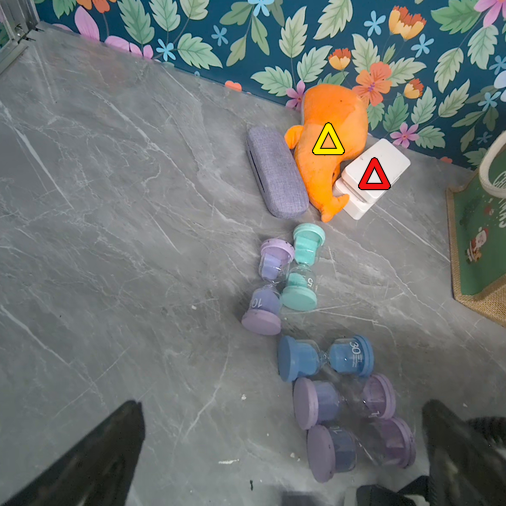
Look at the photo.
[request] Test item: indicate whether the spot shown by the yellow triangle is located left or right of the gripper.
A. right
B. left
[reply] A
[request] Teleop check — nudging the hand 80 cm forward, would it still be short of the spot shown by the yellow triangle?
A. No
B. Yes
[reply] A
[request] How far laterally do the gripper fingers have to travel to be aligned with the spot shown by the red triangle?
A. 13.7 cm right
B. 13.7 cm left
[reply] A
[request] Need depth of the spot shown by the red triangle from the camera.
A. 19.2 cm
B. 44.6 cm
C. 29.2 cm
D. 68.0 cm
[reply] B
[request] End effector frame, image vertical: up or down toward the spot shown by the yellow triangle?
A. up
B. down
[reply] A
